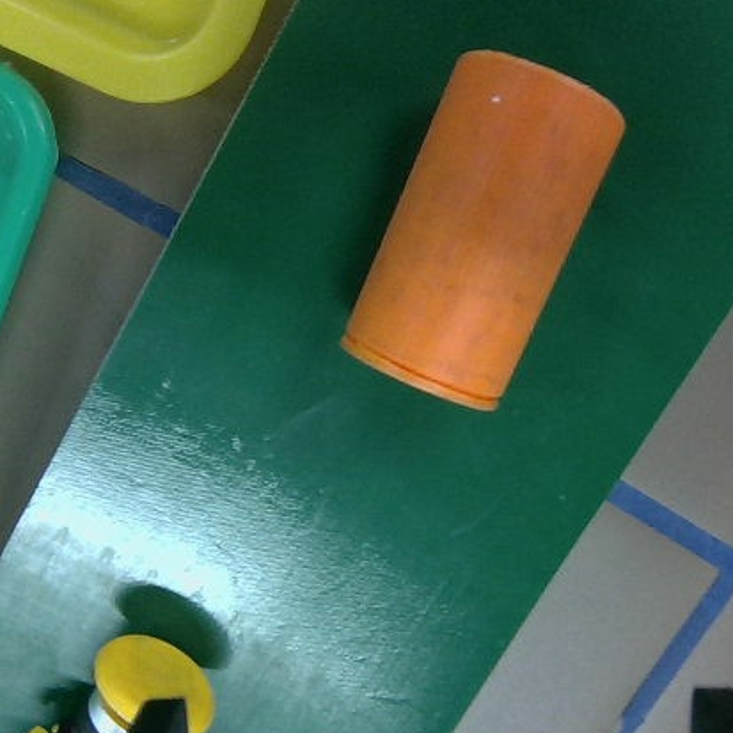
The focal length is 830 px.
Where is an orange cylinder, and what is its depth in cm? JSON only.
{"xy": [485, 226], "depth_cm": 20.2}
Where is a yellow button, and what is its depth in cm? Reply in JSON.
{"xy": [142, 673], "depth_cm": 25.0}
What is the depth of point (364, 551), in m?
0.253
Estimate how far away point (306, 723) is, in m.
0.263
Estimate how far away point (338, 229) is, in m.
0.235
